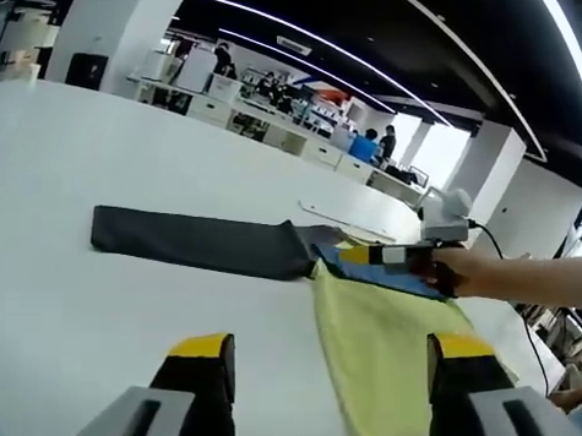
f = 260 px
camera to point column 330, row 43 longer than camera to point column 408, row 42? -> Yes.
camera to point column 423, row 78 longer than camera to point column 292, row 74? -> No.
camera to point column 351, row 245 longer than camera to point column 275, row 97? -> No.
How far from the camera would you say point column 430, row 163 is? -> The camera sees point column 430, row 163 at a depth of 5.24 metres.
